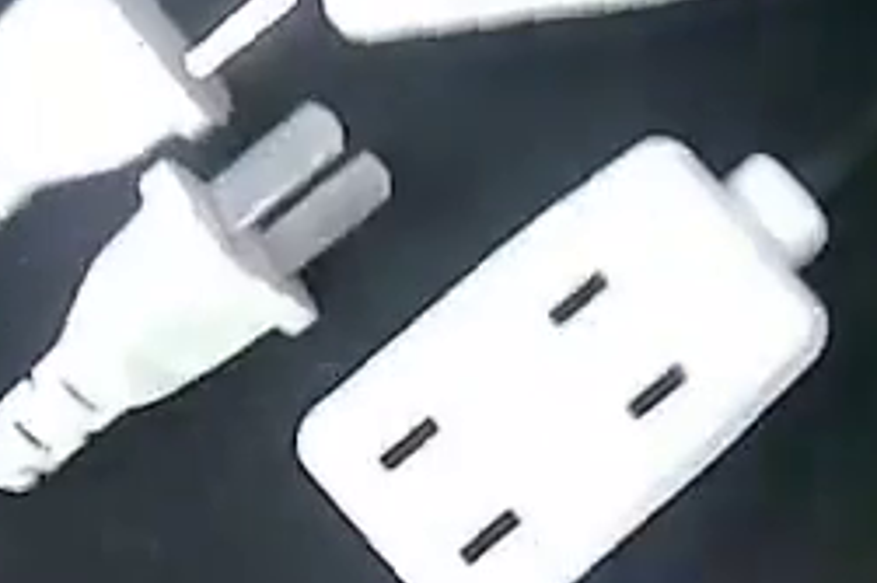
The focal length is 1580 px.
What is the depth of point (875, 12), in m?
0.167
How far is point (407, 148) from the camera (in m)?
0.174
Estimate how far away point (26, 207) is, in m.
0.178
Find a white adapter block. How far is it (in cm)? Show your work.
Location: (637, 326)
Endpoints: (381, 551), (798, 189)
Span in pixels = sqrt((798 - 381)^2 + (551 - 189)^2) = 552 px
Actual span ≈ 5.5 cm
Distance from the camera = focal length * actual span / span in pixels = 1580 * 5.5 / 552 = 15.7 cm
